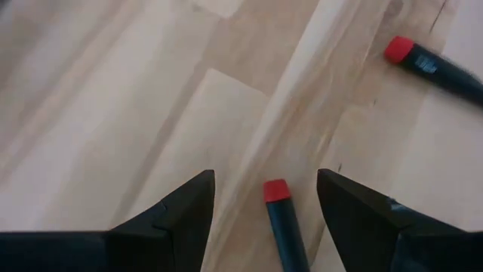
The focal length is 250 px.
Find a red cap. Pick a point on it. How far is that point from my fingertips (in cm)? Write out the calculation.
Where the fingertips would meet: at (266, 179), depth ~ 10.9 cm
Red cap: at (401, 44), depth ~ 14.8 cm
Ahead = object depth - fingertip depth = 14.8 - 10.9 = 3.9 cm
Right of the fingertips ~ 8.7 cm
Down from the fingertips ~ -7.5 cm
Total distance = sqrt(ahead**2 + right**2 + down**2) = sqrt(3.9**2 + 8.7**2 + (-7.5)**2) = 12.1 cm
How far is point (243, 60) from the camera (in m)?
0.155
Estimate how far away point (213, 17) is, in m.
0.160
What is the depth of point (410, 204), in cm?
14.2
